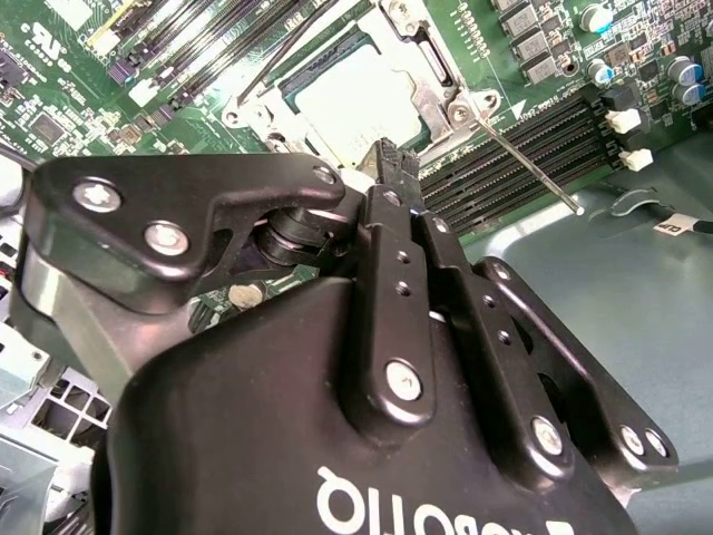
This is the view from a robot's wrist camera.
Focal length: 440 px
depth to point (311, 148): 0.19 m.
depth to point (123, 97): 0.19 m.
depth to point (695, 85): 0.17 m.
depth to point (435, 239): 0.13 m.
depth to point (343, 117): 0.18 m.
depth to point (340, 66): 0.17 m.
